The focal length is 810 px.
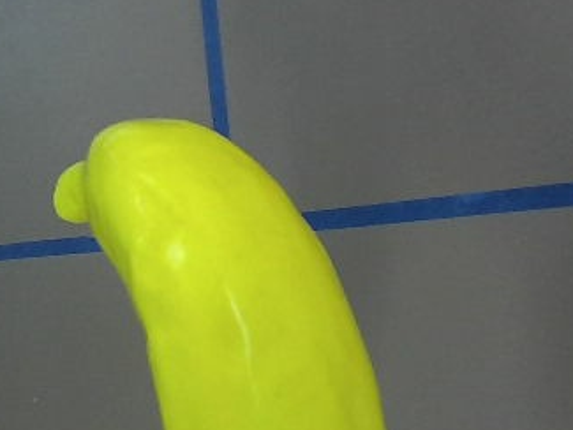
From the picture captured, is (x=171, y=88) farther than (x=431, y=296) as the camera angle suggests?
Yes

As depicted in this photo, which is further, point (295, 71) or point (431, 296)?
point (295, 71)

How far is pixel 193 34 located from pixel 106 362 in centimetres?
19.2

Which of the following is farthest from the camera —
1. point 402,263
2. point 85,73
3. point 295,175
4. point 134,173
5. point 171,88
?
point 85,73

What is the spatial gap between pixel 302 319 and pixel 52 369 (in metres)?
0.380

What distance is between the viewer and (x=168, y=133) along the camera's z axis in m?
0.169

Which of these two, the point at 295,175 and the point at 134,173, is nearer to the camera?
the point at 134,173

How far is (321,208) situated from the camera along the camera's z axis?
0.403 m

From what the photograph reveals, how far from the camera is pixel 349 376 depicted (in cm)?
14.3

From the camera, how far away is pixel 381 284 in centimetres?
38.7

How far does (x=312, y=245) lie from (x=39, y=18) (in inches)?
15.35

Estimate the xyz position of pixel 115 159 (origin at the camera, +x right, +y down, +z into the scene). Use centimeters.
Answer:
(-3.5, -1.1, 16.5)

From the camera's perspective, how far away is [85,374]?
0.473m

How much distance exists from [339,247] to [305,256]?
0.811 ft

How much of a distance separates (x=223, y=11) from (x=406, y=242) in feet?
0.515

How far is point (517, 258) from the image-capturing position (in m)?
0.359

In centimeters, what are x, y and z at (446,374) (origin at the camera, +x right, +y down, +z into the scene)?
(7.3, 7.3, 37.2)

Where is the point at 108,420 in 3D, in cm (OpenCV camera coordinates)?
(-10.4, 12.0, 46.3)

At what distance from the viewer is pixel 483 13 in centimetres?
36.9

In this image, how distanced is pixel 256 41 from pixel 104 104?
10.4 cm

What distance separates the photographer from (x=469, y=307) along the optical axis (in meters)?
0.368

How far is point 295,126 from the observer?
1.348 ft

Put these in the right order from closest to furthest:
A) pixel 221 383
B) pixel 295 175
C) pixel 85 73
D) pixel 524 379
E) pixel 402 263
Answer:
1. pixel 221 383
2. pixel 524 379
3. pixel 402 263
4. pixel 295 175
5. pixel 85 73
